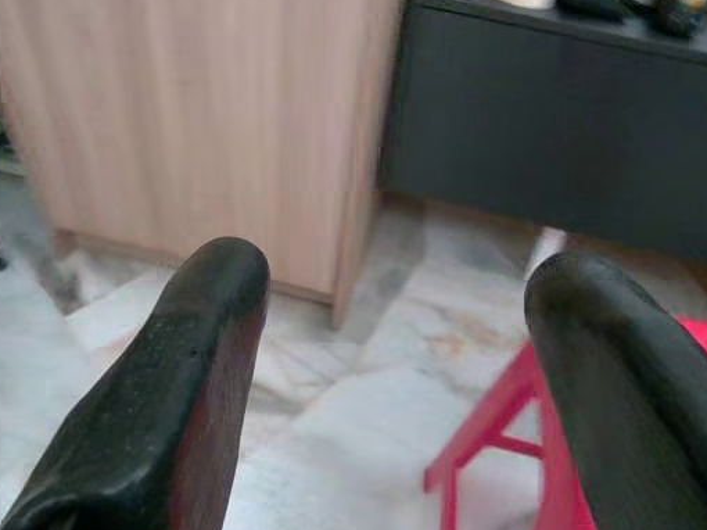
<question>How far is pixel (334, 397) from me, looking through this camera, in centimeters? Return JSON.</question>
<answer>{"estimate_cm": 98.6}</answer>
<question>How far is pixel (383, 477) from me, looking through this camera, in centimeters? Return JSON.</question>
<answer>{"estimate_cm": 89.0}</answer>
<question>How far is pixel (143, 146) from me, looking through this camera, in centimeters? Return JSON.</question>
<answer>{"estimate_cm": 90.3}</answer>
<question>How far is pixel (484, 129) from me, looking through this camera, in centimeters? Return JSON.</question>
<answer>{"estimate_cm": 93.4}</answer>
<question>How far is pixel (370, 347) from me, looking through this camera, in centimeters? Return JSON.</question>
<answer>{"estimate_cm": 107.7}</answer>
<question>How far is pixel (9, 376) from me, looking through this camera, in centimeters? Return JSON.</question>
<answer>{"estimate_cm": 93.9}</answer>
